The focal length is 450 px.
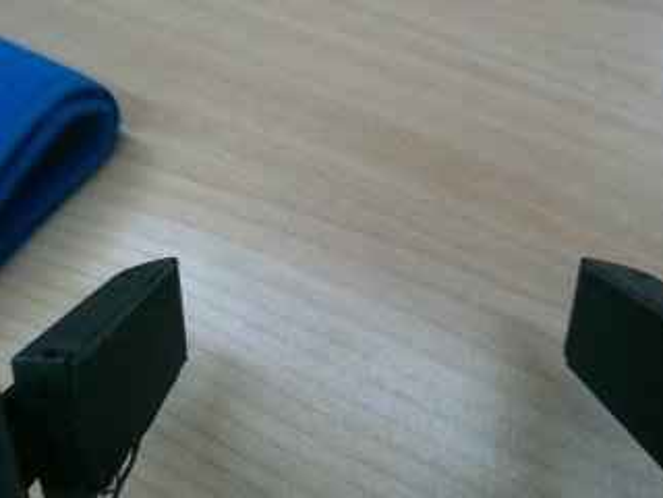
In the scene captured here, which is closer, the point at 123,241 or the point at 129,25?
the point at 123,241

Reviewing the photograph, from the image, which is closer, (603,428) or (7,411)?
(7,411)

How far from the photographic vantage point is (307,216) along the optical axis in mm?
131

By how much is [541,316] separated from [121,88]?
0.16 meters

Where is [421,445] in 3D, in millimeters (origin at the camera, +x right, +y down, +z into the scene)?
(20, 44, 101)

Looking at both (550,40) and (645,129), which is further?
(550,40)

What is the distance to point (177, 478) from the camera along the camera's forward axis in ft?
0.33

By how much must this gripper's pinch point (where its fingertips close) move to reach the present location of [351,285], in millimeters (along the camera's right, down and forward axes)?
(-5, 3, 8)

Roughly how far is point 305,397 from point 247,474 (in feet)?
0.07

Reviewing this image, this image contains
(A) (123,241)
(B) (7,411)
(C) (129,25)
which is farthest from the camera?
(C) (129,25)

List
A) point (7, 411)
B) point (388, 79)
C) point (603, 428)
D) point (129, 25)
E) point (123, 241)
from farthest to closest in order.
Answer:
point (129, 25)
point (388, 79)
point (123, 241)
point (603, 428)
point (7, 411)

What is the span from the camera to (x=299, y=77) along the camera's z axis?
0.525 feet

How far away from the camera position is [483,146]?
5.58 inches

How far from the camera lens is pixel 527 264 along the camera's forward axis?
0.12 metres

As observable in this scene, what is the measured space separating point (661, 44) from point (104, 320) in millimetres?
201

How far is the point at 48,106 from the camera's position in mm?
125

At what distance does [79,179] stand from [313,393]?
9.8cm

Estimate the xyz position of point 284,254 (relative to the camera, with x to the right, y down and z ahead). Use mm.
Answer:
(-13, 1, 126)

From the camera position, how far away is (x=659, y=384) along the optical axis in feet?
0.22

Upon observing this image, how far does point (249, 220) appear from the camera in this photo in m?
0.13

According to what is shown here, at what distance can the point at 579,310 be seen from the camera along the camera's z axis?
0.08 meters

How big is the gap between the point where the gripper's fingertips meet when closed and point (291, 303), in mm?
23

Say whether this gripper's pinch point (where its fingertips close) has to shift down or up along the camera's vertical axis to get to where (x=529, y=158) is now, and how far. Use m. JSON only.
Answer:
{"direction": "up", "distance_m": 0.034}

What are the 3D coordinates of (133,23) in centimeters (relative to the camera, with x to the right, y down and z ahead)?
(-7.9, -8.9, 17.8)

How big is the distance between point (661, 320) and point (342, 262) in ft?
0.24

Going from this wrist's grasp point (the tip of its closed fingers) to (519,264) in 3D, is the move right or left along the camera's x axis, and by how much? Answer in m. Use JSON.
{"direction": "right", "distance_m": 0.041}

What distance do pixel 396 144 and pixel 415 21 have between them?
6.3cm
